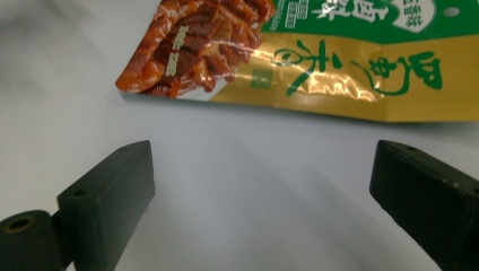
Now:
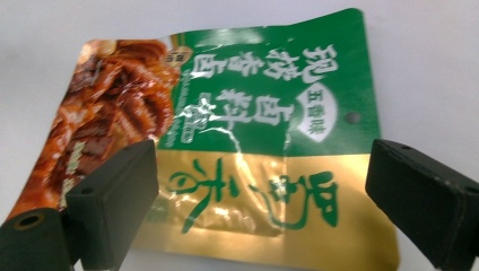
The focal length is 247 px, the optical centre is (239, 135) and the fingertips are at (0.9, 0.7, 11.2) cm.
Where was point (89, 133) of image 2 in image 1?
[193, 20]
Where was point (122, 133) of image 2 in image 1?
[226, 20]
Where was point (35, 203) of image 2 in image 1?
[141, 71]
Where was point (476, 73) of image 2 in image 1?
out of view
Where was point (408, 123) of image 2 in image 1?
out of view
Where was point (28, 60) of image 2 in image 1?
out of view
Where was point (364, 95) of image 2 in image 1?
out of view
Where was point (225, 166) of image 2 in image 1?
[327, 46]
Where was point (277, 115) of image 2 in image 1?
[372, 14]
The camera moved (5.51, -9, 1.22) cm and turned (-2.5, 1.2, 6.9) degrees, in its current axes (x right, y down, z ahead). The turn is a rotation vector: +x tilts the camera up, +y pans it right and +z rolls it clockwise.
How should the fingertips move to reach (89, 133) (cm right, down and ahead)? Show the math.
In image 1: (193, 20)
Lens distortion: small
Corrected for the turn = (193, 20) rotated by (2.5, -1.2, -6.9) degrees = (172, 13)
Shift in y = 13 - 133 = -120 px
Pixels from centre = 13 - 135 = -122 px
Depth = (focal length × move down - pixels from centre × move ahead) / shift = (247 × (-9) - (-122) × 1.22) / (-120) = (-2223 - (-148.84)) / (-120) = -2074.16 / (-120) = 17.3 cm
Right of the camera = (x - centre x) × depth / focal length = (89 - 239) × 17.3 / 247 = -10.5 cm
Down from the camera = (y - centre y) × depth / focal length = (133 - 135) × 17.3 / 247 = -0.1 cm
Offset = (right, down, depth) - fingertips = (-10.5, -0.1, 17.3) - (0.9, 0.7, 11.2) = (-11.4, -0.8, 6.1) cm
Would the fingertips close on that exact spot? no
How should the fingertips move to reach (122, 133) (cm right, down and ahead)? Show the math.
In image 1: (226, 20)
Lens distortion: small
Corrected for the turn = (226, 20) rotated by (2.5, -1.2, -6.9) degrees = (206, 9)
Shift in y = 9 - 133 = -124 px
Pixels from centre = 9 - 135 = -126 px
Depth = (focal length × move down - pixels from centre × move ahead) / shift = (247 × (-9) - (-126) × 1.22) / (-124) = (-2223 - (-153.72)) / (-124) = -2069.28 / (-124) = 16.7 cm
Right of the camera = (x - centre x) × depth / focal length = (122 - 239) × 16.7 / 247 = -7.9 cm
Down from the camera = (y - centre y) × depth / focal length = (133 - 135) × 16.7 / 247 = -0.1 cm
Offset = (right, down, depth) - fingertips = (-7.9, -0.1, 16.7) - (0.9, 0.7, 11.2) = (-8.8, -0.8, 5.5) cm
Would the fingertips close on that exact spot? no
